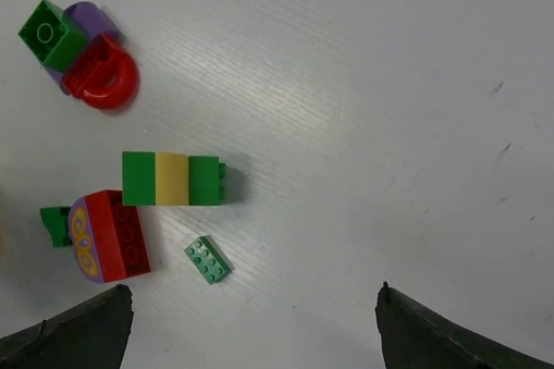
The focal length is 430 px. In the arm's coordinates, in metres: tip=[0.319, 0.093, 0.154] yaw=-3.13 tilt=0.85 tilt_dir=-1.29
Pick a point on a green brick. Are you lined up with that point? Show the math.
Green brick: pixel (136, 163)
Where the gripper would land if lowered vertically: (324, 257)
Error right in the image ≈ -0.099 m
Error up in the image ≈ 0.058 m
Image right, in the arm's axes = (cos(yaw), sin(yaw)) = (cos(-3.13), sin(-3.13)) = (-1.000, -0.012)
Image up, in the arm's axes = (-sin(yaw), cos(yaw)) = (0.012, -1.000)
Move = error right × image right + error up × image up = -0.099 × (-1.000, -0.012) + 0.058 × (0.012, -1.000) = (0.100, -0.057) m
Target = tip + move = (0.319, 0.093) + (0.100, -0.057) = (0.419, 0.036) m
Length of the move = √(0.100² + (-0.057)²) = 0.115 m
Lined up (within 0.02 m)? 0.115 ≥ 0.02, so no
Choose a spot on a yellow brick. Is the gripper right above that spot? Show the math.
Yellow brick: pixel (170, 165)
Where the gripper would land if lowered vertically: (324, 257)
Error right in the image ≈ -0.083 m
Error up in the image ≈ 0.058 m
Image right, in the arm's axes = (cos(yaw), sin(yaw)) = (cos(-3.13), sin(-3.13)) = (-1.000, -0.012)
Image up, in the arm's axes = (-sin(yaw), cos(yaw)) = (0.012, -1.000)
Move = error right × image right + error up × image up = -0.083 × (-1.000, -0.012) + 0.058 × (0.012, -1.000) = (0.084, -0.057) m
Target = tip + move = (0.319, 0.093) + (0.084, -0.057) = (0.403, 0.036) m
Length of the move = √(0.084² + (-0.057)²) = 0.102 m
Lined up (within 0.02 m)? 0.102 ≥ 0.02, so no
